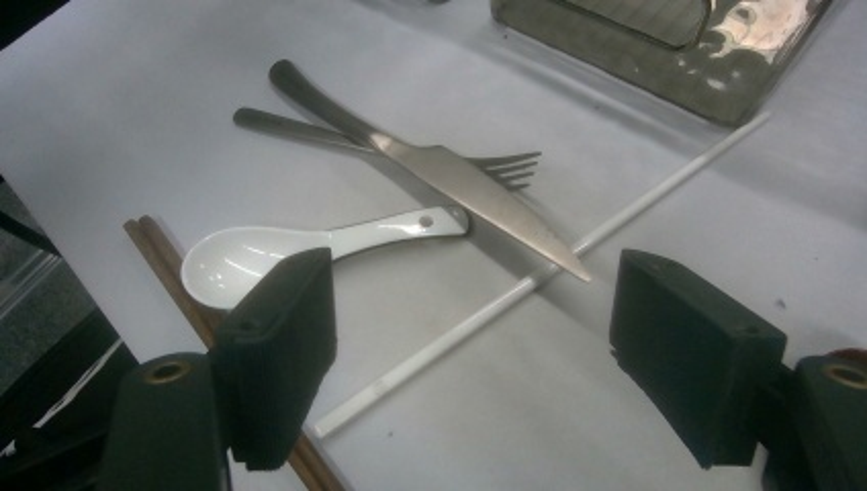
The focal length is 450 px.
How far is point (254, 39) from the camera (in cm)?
29.8
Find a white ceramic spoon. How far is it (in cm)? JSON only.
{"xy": [236, 254], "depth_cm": 21.2}
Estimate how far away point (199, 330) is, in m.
0.214
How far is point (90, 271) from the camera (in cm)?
24.6
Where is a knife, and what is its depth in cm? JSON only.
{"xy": [438, 166], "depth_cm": 21.0}
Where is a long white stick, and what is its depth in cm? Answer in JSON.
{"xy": [356, 404], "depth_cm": 18.8}
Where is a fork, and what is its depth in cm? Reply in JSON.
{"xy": [504, 168], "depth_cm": 22.0}
